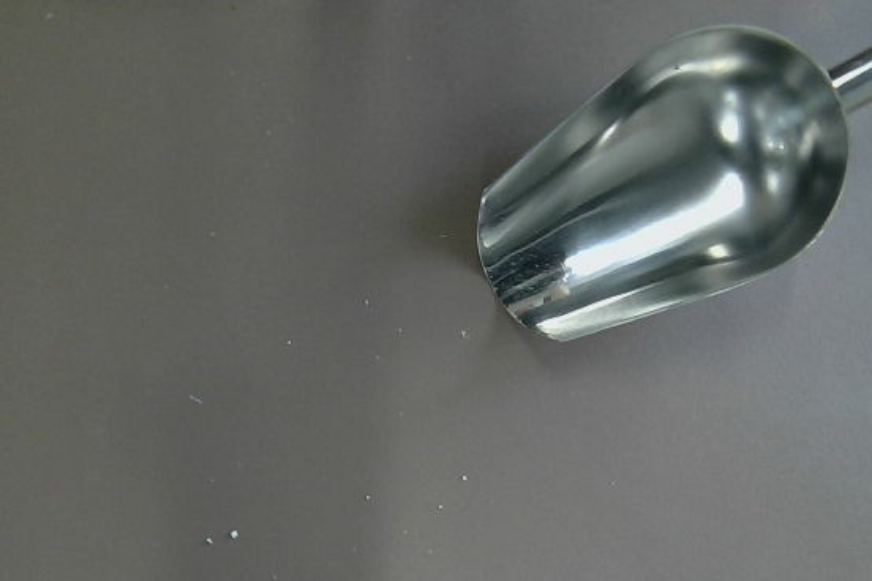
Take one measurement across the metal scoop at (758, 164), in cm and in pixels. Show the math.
Real size ≈ 9.4 cm
Edges: (667, 45), (814, 236)
Size in the image = √((814 - 667)² + (236 - 45)²) = 241 px
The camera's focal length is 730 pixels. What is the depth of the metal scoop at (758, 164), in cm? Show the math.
Distance = focal length × real size / size in the image = 730 × 9.4 / 241 = 28.5 cm
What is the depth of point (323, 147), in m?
0.317
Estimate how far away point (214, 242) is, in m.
0.316
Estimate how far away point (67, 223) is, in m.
0.314
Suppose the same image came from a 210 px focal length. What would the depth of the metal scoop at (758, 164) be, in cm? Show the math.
Distance = focal length × real size / size in the image = 210 × 9.4 / 241 = 8.2 cm
